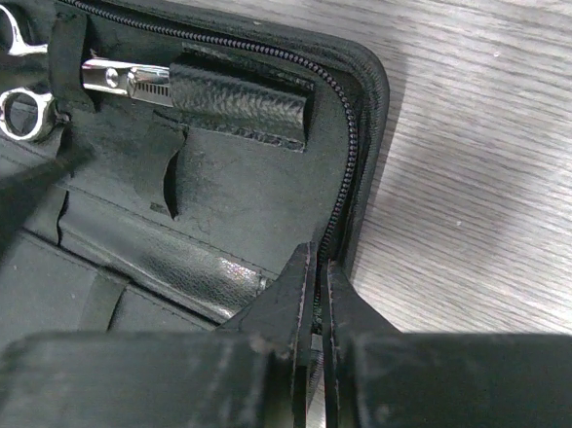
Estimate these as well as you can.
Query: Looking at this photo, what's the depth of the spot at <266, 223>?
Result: 166 mm
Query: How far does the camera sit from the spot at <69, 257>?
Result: 227 mm
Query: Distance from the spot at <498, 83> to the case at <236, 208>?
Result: 104 mm
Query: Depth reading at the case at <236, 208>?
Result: 171 mm
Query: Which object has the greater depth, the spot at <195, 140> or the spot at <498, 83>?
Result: the spot at <195, 140>
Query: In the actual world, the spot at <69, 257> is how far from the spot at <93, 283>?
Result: 19 mm
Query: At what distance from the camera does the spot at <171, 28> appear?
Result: 160 mm
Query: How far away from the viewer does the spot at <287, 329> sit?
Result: 83 mm
